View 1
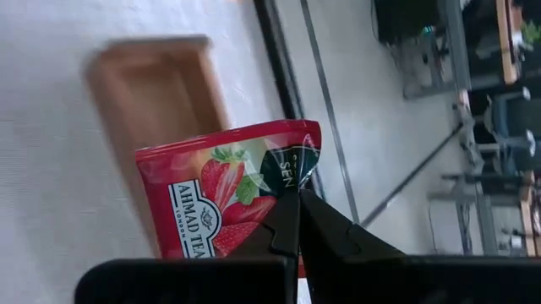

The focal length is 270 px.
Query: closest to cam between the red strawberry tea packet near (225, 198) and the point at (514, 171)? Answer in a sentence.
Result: Of the red strawberry tea packet near (225, 198) and the point at (514, 171), the shallower in depth is the red strawberry tea packet near (225, 198).
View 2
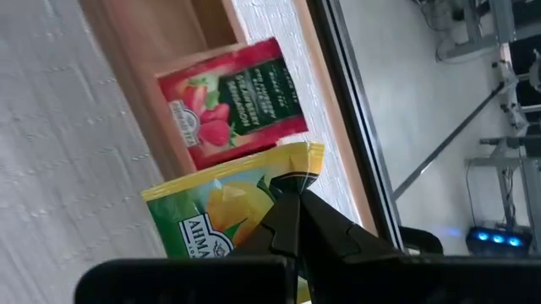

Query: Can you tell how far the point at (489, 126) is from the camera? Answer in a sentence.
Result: In this image, the depth of the point at (489, 126) is roughly 320.3 cm.
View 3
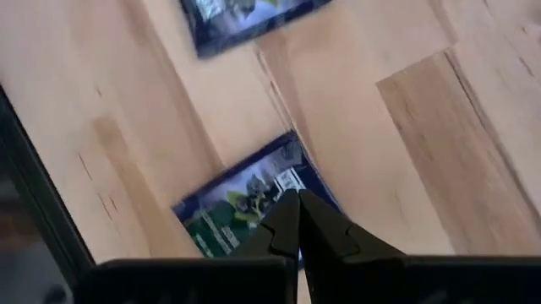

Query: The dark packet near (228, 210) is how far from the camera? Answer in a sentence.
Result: The camera is separated from the dark packet near (228, 210) by 14.8 cm.
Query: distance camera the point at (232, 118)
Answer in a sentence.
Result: In camera coordinates, the point at (232, 118) has a depth of 14.6 cm.
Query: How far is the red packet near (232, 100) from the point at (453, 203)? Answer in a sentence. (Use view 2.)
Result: Measured point to point, the red packet near (232, 100) and the point at (453, 203) are 291.0 cm apart.
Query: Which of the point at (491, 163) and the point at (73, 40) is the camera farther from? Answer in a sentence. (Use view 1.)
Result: As for the point at (491, 163) and the point at (73, 40), the farther away is the point at (491, 163).
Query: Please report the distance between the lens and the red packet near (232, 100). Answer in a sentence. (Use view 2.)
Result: The picture puts the red packet near (232, 100) at a depth of 18.3 cm.
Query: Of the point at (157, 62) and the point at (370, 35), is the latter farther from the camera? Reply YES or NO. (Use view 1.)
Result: YES
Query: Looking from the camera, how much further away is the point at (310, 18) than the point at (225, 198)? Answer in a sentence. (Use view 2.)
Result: The camera's distance to the point at (310, 18) is greater than its distance to the point at (225, 198) by 19.4 cm.
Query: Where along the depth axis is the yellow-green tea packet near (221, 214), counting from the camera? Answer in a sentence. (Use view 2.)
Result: The distance between the lens and the yellow-green tea packet near (221, 214) is 11.0 cm.
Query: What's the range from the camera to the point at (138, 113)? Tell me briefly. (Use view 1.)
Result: The depth at the point at (138, 113) is 21.9 cm.
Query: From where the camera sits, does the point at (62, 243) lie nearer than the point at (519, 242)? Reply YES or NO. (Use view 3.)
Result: NO
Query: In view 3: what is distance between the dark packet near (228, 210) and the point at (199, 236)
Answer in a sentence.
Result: From the dark packet near (228, 210) to the point at (199, 236) it is 2.2 cm.
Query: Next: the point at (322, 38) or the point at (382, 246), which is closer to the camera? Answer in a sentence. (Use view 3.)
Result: Of the two, the point at (322, 38) and the point at (382, 246), the one nearest the camera is the point at (382, 246).
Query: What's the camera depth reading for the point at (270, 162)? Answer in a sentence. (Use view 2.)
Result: From the look of it, the point at (270, 162) is 11.0 cm from the camera.
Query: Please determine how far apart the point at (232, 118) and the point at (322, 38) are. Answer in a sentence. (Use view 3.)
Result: The actual distance between the point at (232, 118) and the point at (322, 38) is close to 6.2 cm.
